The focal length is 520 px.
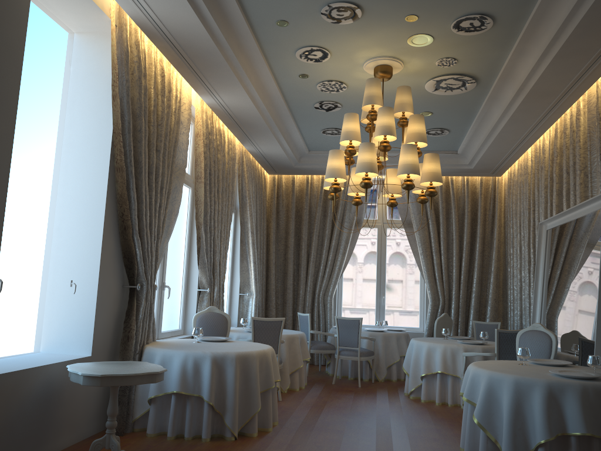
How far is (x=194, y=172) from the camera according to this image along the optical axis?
8105mm

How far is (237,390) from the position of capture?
203 inches

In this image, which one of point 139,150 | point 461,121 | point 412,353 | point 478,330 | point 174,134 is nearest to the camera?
point 139,150

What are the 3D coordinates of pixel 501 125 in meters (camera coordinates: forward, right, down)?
(7.86, 3.03, -1.51)

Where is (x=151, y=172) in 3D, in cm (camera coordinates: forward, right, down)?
(577, -166, -59)

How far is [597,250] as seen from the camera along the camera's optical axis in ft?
18.4

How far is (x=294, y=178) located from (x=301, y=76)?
4.71 metres

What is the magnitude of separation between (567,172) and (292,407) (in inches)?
195

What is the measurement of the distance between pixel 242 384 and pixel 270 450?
0.74 metres

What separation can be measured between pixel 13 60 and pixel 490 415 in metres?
4.79

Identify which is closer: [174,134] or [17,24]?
[17,24]

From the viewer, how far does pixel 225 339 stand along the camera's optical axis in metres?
6.19

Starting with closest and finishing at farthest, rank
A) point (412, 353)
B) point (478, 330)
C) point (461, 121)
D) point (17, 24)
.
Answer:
point (17, 24) < point (412, 353) < point (461, 121) < point (478, 330)

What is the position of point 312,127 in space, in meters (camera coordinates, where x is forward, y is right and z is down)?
(9.05, 0.21, -1.70)

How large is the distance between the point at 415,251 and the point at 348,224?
153cm

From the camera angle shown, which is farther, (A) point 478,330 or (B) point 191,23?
(A) point 478,330

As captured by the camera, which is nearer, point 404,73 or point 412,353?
point 404,73

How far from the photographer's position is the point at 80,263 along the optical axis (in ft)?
16.8

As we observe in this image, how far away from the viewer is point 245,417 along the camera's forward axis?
525 centimetres

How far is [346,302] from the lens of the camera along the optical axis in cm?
1777

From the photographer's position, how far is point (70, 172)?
5266 millimetres

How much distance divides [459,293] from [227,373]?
674cm

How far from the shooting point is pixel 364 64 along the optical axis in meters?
6.46
